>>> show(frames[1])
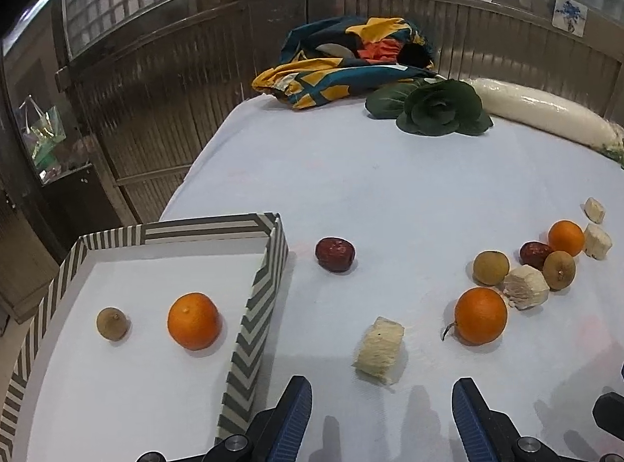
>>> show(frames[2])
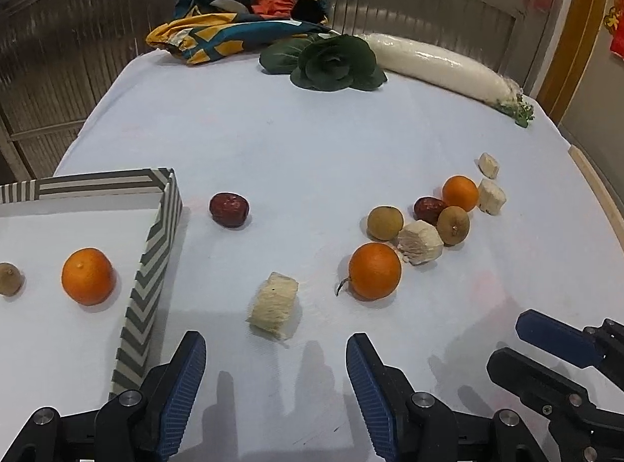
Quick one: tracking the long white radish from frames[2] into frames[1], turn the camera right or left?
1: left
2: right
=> 2: right
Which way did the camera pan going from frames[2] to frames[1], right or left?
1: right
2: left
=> 2: left
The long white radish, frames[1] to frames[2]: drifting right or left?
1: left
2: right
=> 1: left
